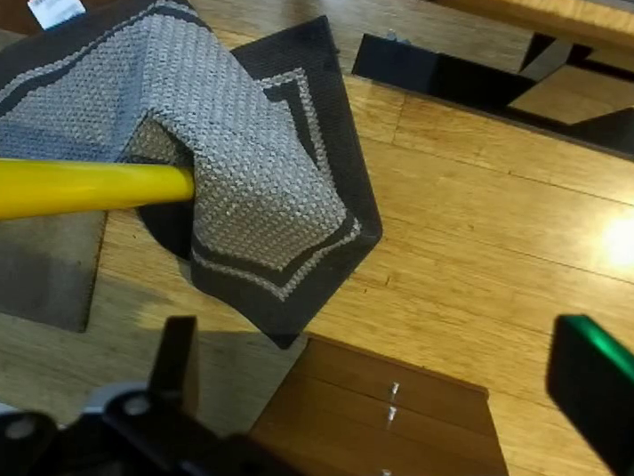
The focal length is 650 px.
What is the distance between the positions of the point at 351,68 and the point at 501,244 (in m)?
0.469

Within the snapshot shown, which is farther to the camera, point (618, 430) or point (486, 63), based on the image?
point (486, 63)

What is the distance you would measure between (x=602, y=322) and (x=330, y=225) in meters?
0.576

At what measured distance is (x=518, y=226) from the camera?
1.357 metres

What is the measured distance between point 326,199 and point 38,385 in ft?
2.923

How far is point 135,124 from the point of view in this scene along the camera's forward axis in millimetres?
1200

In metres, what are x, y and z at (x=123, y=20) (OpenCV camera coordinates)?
(-0.401, -0.449, 1.335)

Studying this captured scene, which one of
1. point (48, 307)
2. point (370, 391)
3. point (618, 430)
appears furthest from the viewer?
point (48, 307)

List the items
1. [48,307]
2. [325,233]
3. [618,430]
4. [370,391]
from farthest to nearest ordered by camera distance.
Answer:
[48,307]
[325,233]
[370,391]
[618,430]

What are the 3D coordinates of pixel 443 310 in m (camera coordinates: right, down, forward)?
(0.261, 0.152, 1.397)

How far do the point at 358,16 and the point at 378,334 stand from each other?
0.657m

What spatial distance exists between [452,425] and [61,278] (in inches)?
37.70

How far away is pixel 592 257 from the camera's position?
1349mm

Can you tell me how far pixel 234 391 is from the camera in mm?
1492

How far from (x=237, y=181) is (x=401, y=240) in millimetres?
389

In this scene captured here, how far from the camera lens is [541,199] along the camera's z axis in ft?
4.414

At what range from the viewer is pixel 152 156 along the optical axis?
1.214 metres

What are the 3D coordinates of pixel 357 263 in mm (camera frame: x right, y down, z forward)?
(85, 56, 1412)

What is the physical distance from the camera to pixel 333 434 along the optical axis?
94.4 centimetres

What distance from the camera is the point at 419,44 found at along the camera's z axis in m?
1.330

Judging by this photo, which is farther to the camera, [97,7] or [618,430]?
[97,7]

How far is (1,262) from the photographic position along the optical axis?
60.25 inches
